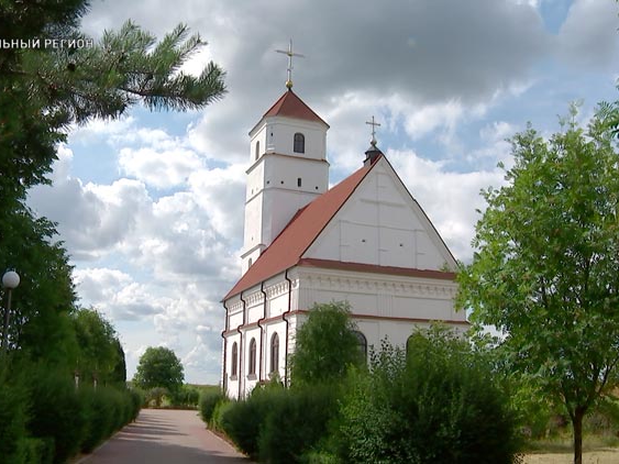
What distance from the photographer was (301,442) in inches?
664

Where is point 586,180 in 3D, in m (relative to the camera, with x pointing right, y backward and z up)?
(4.78, -12.86, 0.88)

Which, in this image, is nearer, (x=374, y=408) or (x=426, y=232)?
(x=374, y=408)

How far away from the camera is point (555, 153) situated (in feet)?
44.6

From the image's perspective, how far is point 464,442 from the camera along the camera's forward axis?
11406 mm

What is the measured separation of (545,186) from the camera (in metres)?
13.2

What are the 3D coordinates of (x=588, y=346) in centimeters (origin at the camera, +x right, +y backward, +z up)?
(448, -1197, -184)

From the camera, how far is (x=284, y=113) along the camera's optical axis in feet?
149

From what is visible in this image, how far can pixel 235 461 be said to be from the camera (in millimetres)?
22301

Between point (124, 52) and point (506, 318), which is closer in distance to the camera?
point (124, 52)

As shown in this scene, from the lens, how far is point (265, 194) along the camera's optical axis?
44.9 meters

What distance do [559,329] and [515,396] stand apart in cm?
154

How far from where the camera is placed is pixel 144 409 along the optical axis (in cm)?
7833

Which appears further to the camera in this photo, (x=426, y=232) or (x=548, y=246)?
(x=426, y=232)

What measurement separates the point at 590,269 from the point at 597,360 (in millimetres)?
1483

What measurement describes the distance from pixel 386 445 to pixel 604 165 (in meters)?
6.12

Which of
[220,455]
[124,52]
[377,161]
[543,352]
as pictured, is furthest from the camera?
[377,161]

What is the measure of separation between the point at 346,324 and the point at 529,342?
56.5 ft

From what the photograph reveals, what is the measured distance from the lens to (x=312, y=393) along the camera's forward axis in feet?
57.6

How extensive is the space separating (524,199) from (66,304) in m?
17.0

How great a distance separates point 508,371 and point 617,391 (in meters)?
4.74

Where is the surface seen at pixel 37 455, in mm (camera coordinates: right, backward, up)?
(-5130, -13861, -4226)

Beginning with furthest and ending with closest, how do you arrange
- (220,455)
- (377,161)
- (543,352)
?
(377,161) → (220,455) → (543,352)
